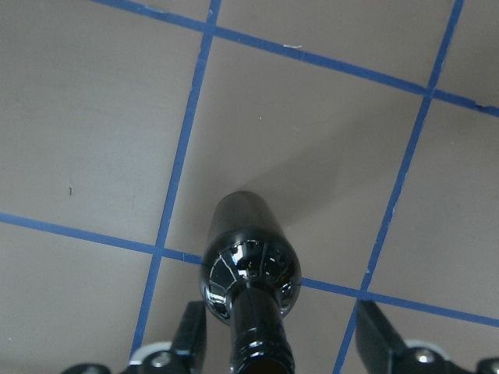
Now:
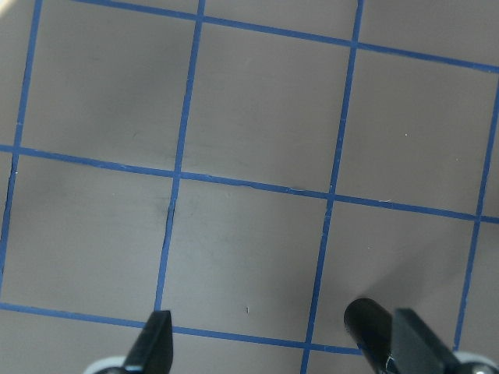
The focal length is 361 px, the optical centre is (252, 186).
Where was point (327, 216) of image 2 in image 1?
[201, 62]
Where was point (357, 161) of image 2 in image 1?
out of view
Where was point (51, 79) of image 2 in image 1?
out of view
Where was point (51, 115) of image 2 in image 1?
out of view
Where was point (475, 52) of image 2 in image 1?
out of view
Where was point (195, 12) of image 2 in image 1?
out of view
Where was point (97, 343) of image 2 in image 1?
out of view
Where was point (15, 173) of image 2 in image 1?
out of view
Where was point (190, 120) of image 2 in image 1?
out of view
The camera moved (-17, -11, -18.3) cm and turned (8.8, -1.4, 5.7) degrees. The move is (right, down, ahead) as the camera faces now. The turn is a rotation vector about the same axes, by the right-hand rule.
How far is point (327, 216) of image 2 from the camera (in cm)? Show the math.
Same point in image 1: (201, 62)
Lens distortion: small
With the camera's turn undone = (201, 62) rotated by (-8.8, 1.4, -5.7) degrees = (203, 126)
Parallax in x = 203 − 327 = -124 px
Pixels from centre = 203 − 252 = -49 px
Depth = (focal length × move right − pixels from centre × move ahead) / parallax = (361 × (-17) − (-49) × (-18.3)) / (-124) = (-6137 − 896.7) / (-124) = -7033.7 / (-124) = 56.7 cm
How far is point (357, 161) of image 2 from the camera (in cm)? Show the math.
Same point in image 1: out of view, so can't triangulate
Depth by eye ≈ 56.3 cm
